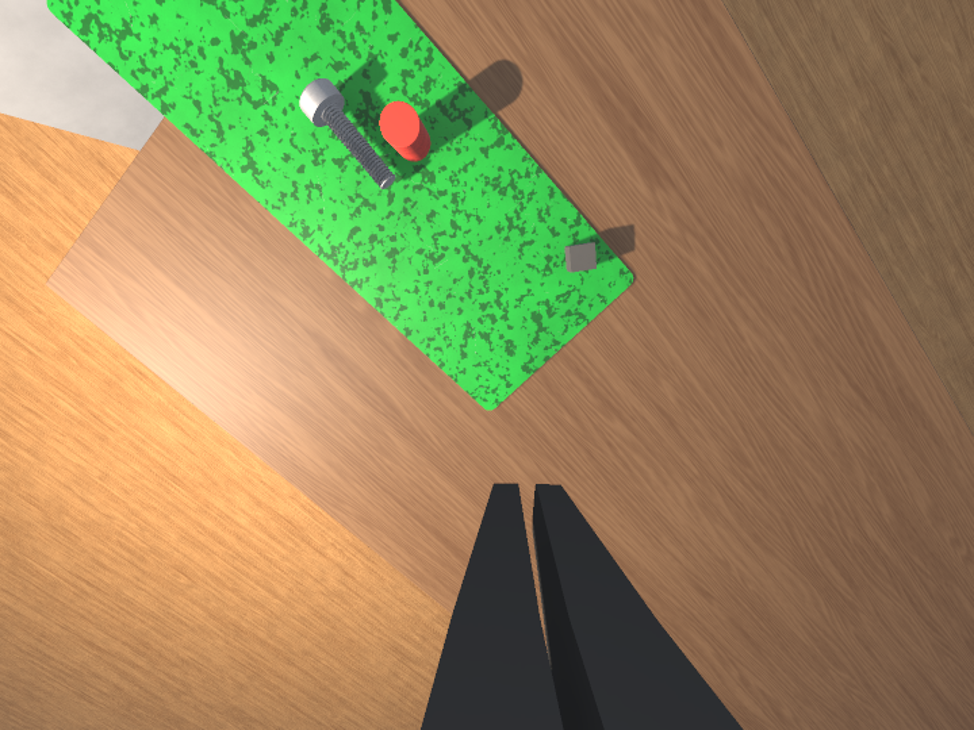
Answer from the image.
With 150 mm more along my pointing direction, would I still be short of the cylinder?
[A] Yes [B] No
[A]
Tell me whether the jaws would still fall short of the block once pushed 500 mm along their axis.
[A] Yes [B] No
[B]
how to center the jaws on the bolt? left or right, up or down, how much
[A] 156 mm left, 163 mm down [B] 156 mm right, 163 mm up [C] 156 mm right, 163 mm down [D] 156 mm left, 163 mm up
[D]
